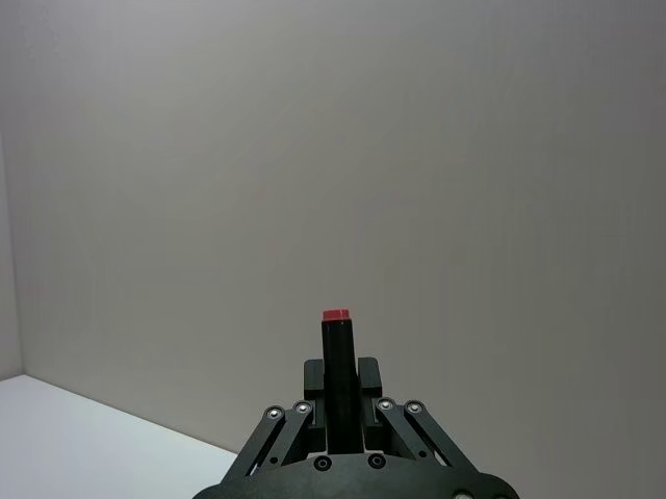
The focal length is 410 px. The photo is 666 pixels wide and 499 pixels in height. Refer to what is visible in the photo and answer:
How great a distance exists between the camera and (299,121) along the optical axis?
41.3 centimetres

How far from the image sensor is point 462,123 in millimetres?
335

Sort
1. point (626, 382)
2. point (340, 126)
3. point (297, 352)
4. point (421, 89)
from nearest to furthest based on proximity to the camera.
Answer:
point (626, 382) < point (421, 89) < point (340, 126) < point (297, 352)

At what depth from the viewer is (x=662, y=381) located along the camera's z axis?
0.281 meters

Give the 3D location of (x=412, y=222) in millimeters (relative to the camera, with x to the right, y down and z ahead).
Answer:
(73, -24, 362)

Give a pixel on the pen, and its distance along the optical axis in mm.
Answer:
(333, 359), 154 mm

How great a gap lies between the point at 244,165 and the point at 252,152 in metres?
0.019

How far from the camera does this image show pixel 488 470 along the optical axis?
34.5cm

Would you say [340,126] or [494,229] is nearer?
[494,229]

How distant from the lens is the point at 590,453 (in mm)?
306

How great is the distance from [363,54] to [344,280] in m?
0.211

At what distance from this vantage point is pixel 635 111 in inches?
10.89

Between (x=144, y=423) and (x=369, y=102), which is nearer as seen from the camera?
(x=369, y=102)

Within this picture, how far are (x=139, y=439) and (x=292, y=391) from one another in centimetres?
23.5

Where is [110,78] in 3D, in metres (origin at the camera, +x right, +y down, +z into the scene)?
(-0.299, -0.234, 0.553)

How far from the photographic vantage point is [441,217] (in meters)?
0.349

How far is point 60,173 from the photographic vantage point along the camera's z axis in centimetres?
63.6

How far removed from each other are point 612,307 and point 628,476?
0.408 feet
